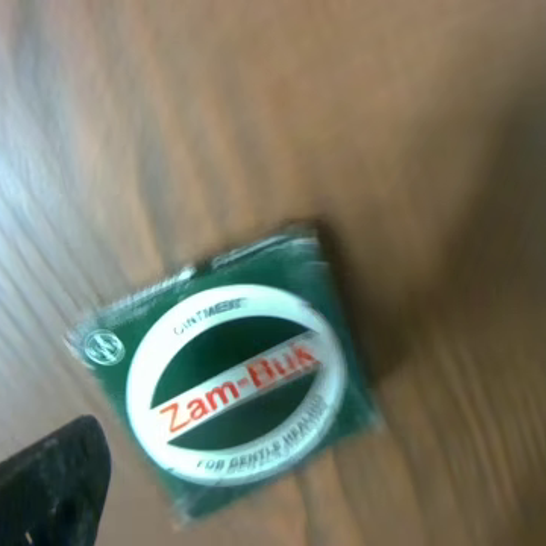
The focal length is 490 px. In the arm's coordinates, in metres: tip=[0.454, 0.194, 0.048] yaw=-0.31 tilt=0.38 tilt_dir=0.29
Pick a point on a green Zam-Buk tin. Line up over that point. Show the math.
Green Zam-Buk tin: at (220, 357)
Going straight down, the gripper lands at: (302, 375)
Gap right in the image ≈ -0.020 m
Gap up in the image ≈ 0.008 m
Image right, in the arm's axes = (cos(yaw), sin(yaw)) = (cos(-0.31), sin(-0.31)) = (0.952, -0.305)
Image up, in the arm's axes = (-sin(yaw), cos(yaw)) = (0.305, 0.952)
Move = gap right × image right + gap up × image up = -0.020 × (0.952, -0.305) + 0.008 × (0.305, 0.952) = (-0.017, 0.014) m
New position = tip + move = (0.454, 0.194) + (-0.017, 0.014) = (0.437, 0.208) m
Length of the move = √((-0.017)² + 0.014²) = 0.022 m
Lined up before moving (within 0.02 m)? 0.022 ≥ 0.02, so no
